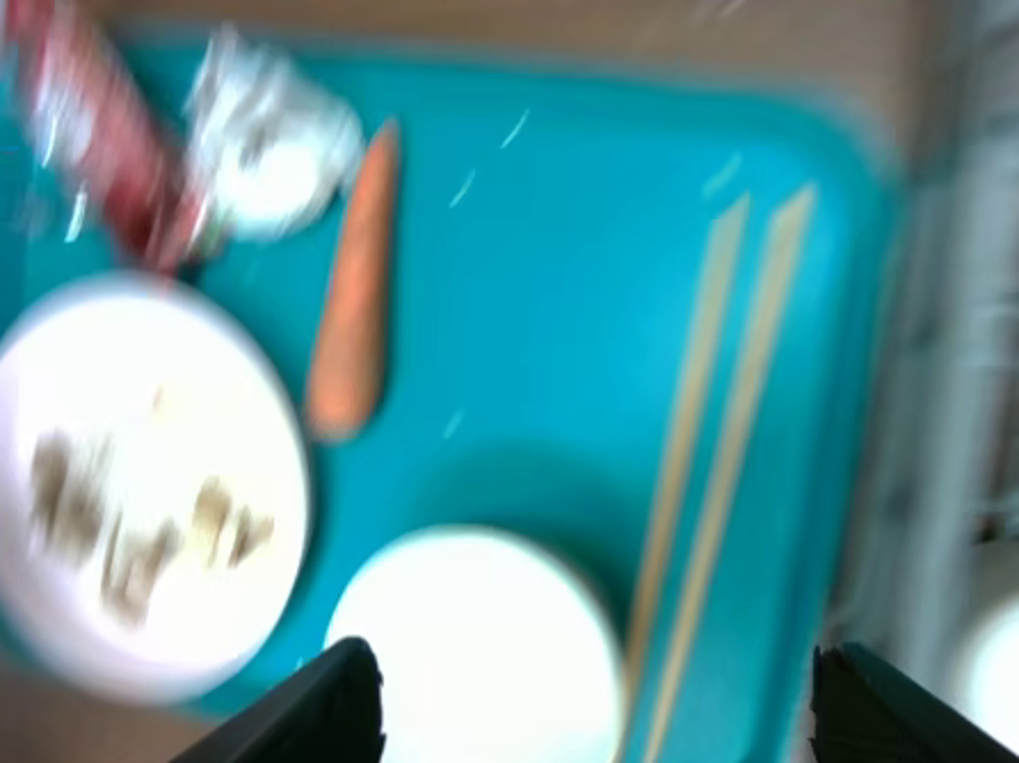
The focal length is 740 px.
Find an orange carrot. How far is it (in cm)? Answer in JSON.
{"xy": [346, 366], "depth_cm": 30.5}
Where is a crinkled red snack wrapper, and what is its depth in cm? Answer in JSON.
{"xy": [92, 126], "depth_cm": 33.5}
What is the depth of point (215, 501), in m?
0.336
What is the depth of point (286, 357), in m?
0.336
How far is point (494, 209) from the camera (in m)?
0.310
